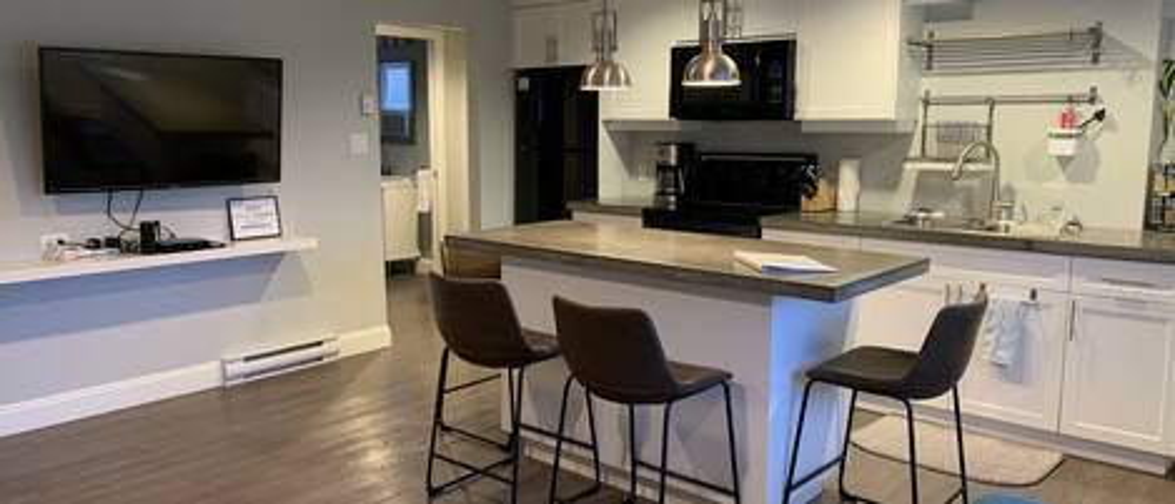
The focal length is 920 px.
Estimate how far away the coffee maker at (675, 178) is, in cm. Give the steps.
Edge pixels: (675, 141), (673, 208)
True span ≈ 40.7 cm
Span in the image = √((675 − 673)² + (208 − 141)²) = 67 px
Depth = focal length × true span ÷ span in the image = 920 × 40.7 ÷ 67 = 558.9 cm
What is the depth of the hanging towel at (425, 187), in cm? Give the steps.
Edge pixels: (424, 168), (424, 213)
True span ≈ 36.3 cm
Span in the image = 213 − 168 = 45 px
Depth = focal length × true span ÷ span in the image = 920 × 36.3 ÷ 45 = 742.1 cm
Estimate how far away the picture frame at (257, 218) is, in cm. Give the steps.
Edge pixels: (226, 218), (280, 218)
True span ≈ 27.8 cm
Span in the image = 280 − 226 = 54 px
Depth = focal length × true span ÷ span in the image = 920 × 27.8 ÷ 54 = 473.6 cm
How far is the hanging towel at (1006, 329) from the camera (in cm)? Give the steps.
Edge pixels: (1007, 299), (1004, 369)
True span ≈ 28.9 cm
Span in the image = √((1007 − 1004)² + (369 − 299)²) = 70 px
Depth = focal length × true span ÷ span in the image = 920 × 28.9 ÷ 70 = 379.8 cm
